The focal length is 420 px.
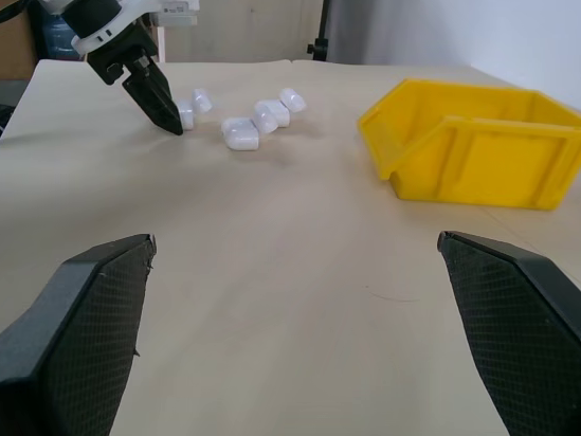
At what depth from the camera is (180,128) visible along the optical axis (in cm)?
42.2

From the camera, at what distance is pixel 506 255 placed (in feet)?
0.256

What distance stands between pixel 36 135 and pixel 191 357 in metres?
0.320

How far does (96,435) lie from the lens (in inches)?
2.66

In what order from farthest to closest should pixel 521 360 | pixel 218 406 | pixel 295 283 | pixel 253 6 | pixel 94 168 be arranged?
pixel 253 6, pixel 94 168, pixel 295 283, pixel 218 406, pixel 521 360

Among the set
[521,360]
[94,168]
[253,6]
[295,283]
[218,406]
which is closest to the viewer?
[521,360]

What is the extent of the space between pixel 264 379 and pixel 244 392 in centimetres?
1.1

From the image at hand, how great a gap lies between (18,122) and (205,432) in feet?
1.331

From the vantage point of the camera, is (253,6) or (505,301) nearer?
(505,301)

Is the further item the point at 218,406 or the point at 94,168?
the point at 94,168

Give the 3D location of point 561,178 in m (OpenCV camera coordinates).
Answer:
(0.223, -0.033, 0.346)

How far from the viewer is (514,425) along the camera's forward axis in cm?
7.2

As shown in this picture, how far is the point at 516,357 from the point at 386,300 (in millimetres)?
175

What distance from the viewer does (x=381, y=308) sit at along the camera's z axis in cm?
23.8

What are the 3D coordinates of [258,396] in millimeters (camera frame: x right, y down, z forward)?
(-14, 80, 184)

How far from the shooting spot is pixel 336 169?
1.294 ft

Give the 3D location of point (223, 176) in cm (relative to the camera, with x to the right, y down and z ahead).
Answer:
(-5.8, -3.6, 36.3)

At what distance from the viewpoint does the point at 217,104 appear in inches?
20.12

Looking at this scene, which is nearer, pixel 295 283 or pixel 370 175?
pixel 295 283

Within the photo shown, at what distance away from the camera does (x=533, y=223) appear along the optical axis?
0.348 meters

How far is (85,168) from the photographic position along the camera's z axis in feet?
1.154

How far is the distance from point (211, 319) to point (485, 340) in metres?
0.162
